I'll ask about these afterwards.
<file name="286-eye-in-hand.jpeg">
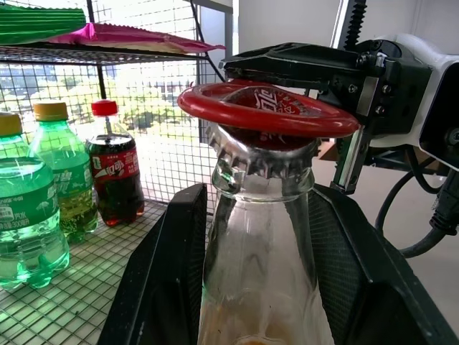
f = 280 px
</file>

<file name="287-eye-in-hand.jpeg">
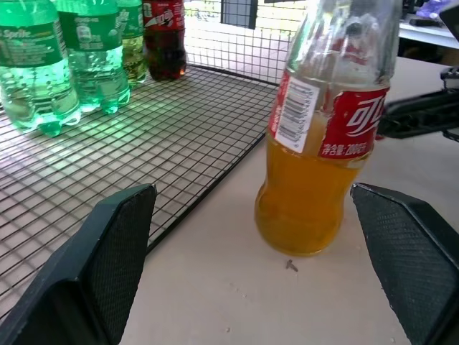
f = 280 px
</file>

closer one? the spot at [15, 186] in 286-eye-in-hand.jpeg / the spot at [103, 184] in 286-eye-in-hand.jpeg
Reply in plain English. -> The nearer one is the spot at [15, 186] in 286-eye-in-hand.jpeg.
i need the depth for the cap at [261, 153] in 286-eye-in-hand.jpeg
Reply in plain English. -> The depth is 0.069 meters.
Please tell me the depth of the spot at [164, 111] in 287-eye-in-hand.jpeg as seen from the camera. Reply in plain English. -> The camera is 0.330 meters from the spot at [164, 111] in 287-eye-in-hand.jpeg.
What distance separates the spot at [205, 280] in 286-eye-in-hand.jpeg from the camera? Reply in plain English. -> 0.094 meters, roughly.
